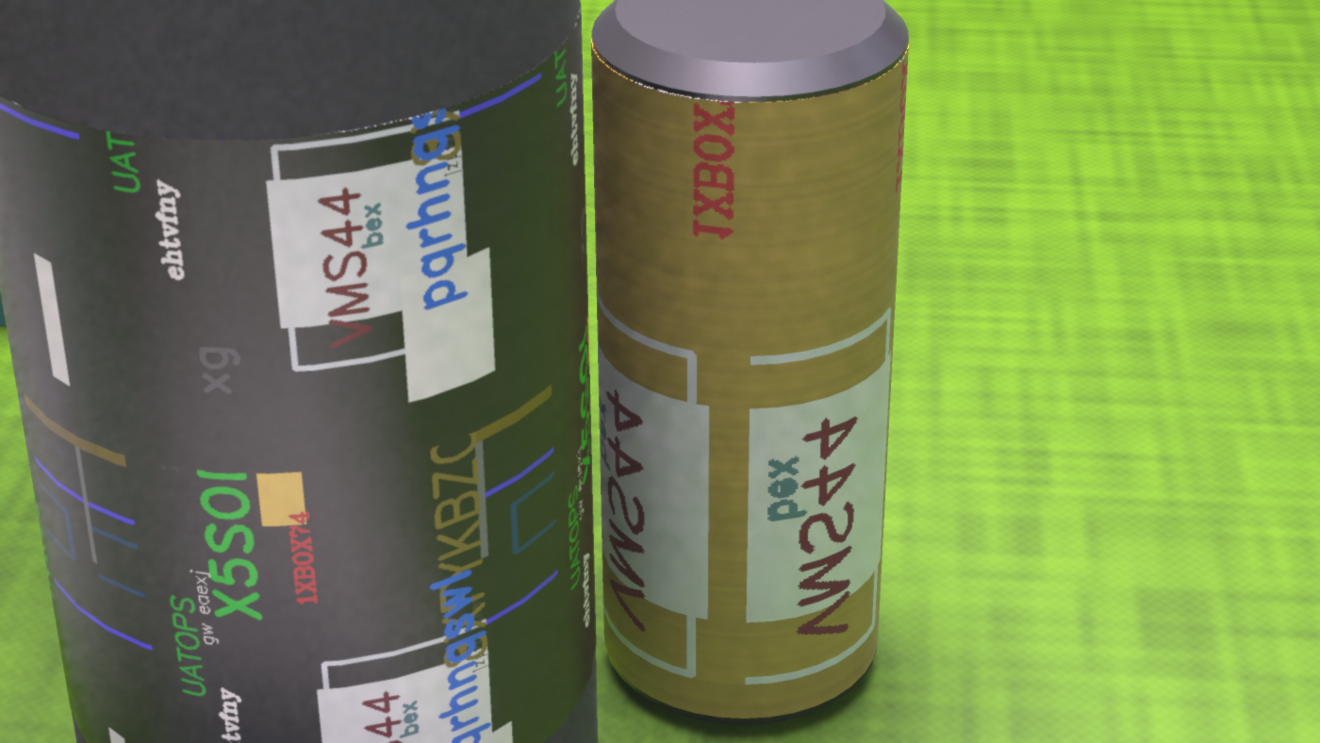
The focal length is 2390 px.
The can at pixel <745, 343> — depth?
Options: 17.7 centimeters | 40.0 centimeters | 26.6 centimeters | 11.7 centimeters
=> 40.0 centimeters
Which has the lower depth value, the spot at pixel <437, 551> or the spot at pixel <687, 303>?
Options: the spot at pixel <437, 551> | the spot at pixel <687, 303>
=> the spot at pixel <437, 551>
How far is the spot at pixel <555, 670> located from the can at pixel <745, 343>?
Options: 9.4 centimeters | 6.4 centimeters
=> 6.4 centimeters
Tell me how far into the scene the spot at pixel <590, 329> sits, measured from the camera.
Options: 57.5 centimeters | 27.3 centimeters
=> 57.5 centimeters
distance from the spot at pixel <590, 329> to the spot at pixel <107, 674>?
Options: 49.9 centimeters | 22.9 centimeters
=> 22.9 centimeters
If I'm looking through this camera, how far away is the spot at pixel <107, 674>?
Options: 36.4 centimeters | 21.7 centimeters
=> 36.4 centimeters
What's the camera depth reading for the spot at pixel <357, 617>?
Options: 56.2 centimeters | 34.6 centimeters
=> 34.6 centimeters
